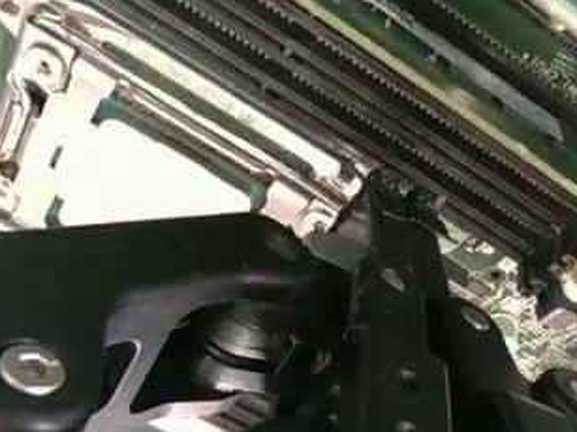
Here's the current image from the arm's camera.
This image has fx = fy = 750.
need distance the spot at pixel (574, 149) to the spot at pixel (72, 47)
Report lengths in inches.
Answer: Around 4.0in
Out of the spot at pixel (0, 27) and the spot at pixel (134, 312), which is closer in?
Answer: The spot at pixel (134, 312)
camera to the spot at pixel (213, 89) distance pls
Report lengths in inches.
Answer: Around 6.4in
